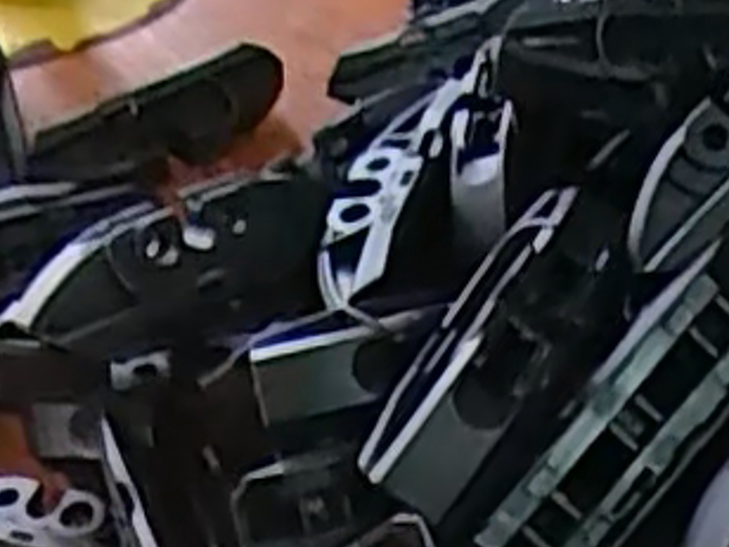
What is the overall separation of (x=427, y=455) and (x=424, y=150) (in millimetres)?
89

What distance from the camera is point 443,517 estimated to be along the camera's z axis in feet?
0.745

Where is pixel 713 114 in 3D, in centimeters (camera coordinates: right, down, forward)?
(6.4, -2.9, 25.8)

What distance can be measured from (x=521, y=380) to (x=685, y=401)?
0.101 feet

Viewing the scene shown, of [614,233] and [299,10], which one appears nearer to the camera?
[614,233]

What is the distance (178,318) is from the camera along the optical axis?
0.287 metres

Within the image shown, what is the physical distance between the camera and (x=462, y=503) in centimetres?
22.8

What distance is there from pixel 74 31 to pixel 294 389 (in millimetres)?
227

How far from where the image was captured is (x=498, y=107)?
293 millimetres

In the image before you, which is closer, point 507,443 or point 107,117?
point 507,443

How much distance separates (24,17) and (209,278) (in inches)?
7.48

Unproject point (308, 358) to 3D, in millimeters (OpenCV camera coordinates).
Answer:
(-9, 15, 246)

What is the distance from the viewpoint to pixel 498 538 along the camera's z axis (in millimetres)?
234

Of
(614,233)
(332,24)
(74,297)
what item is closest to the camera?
(614,233)

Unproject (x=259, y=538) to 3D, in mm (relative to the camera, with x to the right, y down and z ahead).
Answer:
(-18, 45, 244)

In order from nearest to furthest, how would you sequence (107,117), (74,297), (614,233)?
(614,233), (74,297), (107,117)

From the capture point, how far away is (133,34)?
438 millimetres

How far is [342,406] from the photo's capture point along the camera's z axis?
24.5cm

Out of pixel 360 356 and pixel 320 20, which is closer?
pixel 360 356

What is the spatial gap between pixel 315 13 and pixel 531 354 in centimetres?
23.4

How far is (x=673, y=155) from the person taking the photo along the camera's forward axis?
0.259 meters

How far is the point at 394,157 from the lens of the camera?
30.1 centimetres
